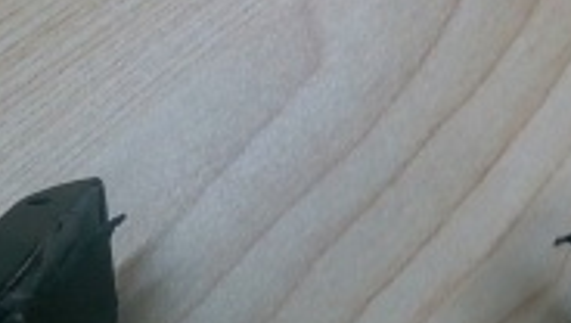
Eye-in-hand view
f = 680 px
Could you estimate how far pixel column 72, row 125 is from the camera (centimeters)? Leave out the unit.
11.6

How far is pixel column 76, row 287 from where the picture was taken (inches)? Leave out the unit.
3.2

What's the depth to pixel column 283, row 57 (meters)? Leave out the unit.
0.122

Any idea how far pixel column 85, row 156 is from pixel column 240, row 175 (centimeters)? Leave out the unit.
2.6

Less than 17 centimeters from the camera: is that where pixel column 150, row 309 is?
Yes

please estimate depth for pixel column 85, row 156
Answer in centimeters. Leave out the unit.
11.4

